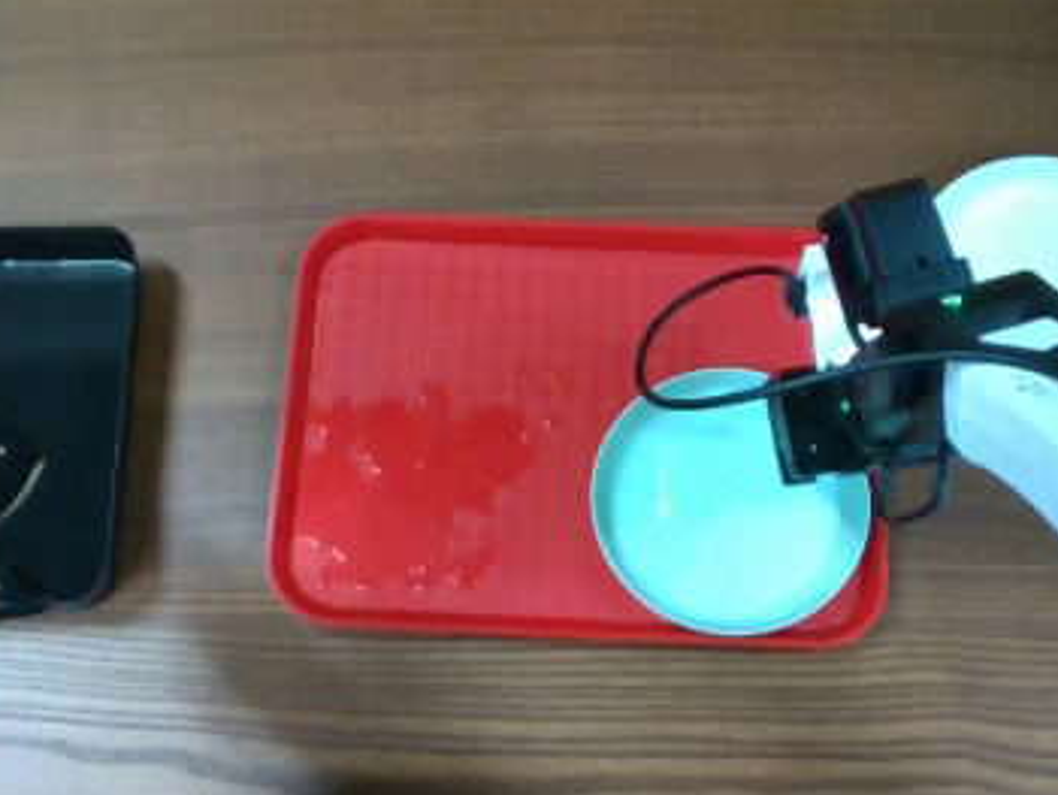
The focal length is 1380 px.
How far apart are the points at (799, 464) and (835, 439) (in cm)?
2.6
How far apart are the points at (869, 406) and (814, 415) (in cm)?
6.8
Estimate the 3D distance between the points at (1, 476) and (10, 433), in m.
0.021
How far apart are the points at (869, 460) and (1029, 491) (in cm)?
22.0
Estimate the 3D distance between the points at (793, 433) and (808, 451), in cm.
1.4
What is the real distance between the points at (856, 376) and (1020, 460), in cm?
18.9
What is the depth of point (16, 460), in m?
0.656
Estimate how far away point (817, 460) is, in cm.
80.1
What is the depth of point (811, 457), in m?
0.801
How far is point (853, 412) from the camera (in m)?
0.762
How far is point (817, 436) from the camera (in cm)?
80.3
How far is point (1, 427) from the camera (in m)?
0.650
